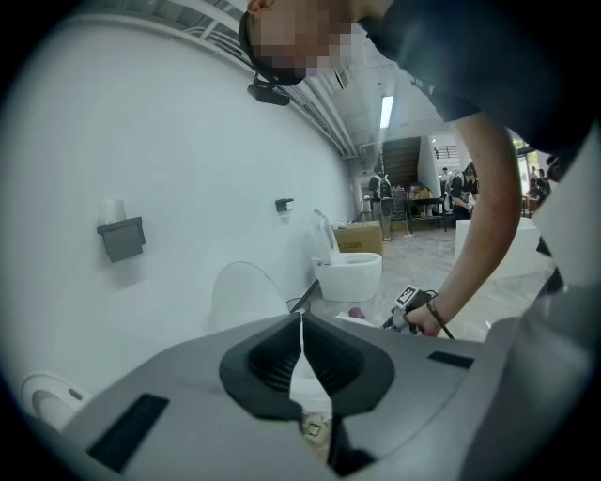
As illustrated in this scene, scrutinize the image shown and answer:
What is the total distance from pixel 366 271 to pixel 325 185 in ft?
5.54

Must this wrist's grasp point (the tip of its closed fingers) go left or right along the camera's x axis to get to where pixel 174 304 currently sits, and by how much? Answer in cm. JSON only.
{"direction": "left", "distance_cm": 60.2}

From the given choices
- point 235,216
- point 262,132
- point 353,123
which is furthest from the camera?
point 353,123

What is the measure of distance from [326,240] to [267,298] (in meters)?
0.84

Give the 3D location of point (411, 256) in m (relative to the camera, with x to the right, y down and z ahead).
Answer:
(1.561, 0.209, 1.614)

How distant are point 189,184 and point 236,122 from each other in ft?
2.28

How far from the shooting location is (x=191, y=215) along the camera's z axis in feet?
2.13

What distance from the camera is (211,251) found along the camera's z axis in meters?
0.74

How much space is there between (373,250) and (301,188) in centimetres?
113.7

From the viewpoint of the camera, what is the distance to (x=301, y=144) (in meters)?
1.79

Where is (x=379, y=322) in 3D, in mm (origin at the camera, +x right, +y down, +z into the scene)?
(629, 616, 899)

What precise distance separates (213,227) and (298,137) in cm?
175.2

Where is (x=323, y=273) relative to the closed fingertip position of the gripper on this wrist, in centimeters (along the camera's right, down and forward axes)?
(27.0, 28.3, 133.0)

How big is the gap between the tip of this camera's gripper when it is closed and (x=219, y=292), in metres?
0.57

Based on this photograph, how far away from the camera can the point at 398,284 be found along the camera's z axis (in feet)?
4.03

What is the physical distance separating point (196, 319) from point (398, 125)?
5318mm

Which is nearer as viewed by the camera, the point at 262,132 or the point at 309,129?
the point at 262,132

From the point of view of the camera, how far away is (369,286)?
1201 millimetres

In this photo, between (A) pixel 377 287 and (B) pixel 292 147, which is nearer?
(A) pixel 377 287

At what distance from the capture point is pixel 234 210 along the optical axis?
35.27 inches

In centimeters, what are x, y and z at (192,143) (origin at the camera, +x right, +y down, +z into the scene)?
(-61.5, -57.9, 62.2)

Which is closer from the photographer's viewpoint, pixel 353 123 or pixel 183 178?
pixel 183 178

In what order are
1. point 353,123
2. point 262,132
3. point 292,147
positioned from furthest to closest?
1. point 353,123
2. point 292,147
3. point 262,132

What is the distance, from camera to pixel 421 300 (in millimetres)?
259

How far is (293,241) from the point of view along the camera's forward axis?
1427mm

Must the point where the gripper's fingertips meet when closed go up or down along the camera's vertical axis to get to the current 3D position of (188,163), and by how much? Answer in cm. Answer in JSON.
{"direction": "up", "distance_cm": 48.7}

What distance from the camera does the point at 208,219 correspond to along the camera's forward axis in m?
0.73
